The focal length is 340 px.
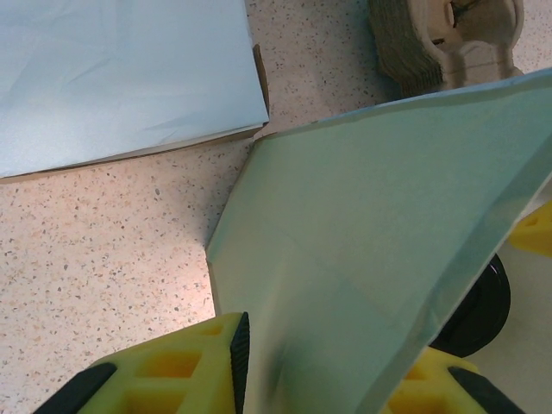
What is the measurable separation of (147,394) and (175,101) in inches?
8.27

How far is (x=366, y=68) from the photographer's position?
33.5 centimetres

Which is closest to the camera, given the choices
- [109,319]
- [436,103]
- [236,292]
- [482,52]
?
[436,103]

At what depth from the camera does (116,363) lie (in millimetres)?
63

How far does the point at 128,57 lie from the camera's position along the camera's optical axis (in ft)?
0.73

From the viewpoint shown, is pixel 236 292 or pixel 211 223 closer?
pixel 236 292

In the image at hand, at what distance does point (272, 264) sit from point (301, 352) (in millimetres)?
48

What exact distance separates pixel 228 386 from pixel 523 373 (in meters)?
0.24

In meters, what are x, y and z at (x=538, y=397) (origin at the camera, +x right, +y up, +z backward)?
(0.162, -0.118, -0.206)

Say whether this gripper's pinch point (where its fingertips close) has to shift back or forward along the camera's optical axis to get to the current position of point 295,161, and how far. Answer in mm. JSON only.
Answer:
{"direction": "forward", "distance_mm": 61}

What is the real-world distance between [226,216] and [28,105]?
0.493ft

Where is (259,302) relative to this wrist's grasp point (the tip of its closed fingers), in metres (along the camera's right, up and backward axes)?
(-0.007, -0.001, -0.031)

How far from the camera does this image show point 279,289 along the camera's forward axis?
11.1 centimetres

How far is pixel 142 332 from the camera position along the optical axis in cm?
29.1

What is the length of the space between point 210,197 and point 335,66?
17.6 cm

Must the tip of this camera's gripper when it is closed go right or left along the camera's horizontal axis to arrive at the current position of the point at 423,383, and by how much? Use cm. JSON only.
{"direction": "right", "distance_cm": 2.4}

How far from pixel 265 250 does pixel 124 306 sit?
202 millimetres

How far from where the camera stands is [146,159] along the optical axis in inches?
11.19

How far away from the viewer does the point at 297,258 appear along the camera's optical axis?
0.11 m

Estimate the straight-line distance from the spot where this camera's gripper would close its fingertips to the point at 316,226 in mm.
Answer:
33

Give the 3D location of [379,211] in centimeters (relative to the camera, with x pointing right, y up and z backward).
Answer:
(2.4, -0.1, -7.7)

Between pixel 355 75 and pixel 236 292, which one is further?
pixel 355 75

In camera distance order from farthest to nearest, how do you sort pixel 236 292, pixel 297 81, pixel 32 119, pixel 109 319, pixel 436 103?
pixel 297 81 → pixel 109 319 → pixel 32 119 → pixel 236 292 → pixel 436 103

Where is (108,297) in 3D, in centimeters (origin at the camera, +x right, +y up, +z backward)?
(-14.2, -7.7, -28.2)

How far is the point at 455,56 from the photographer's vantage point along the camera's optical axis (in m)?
0.26

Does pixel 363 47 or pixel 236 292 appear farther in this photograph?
pixel 363 47

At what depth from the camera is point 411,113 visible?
0.268 ft
